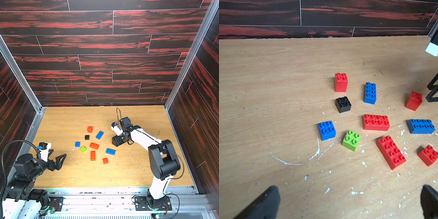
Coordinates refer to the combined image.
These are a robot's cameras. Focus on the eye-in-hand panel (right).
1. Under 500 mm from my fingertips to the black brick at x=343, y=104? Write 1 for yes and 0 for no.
1
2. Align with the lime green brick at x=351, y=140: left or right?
right
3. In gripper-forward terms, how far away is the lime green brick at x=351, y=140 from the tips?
190 mm
